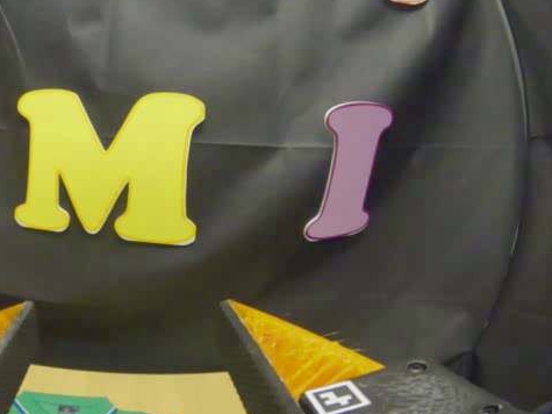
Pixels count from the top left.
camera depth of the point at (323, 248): 75.1 centimeters
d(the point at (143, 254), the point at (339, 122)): 45.8 centimeters
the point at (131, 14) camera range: 57.2 centimeters
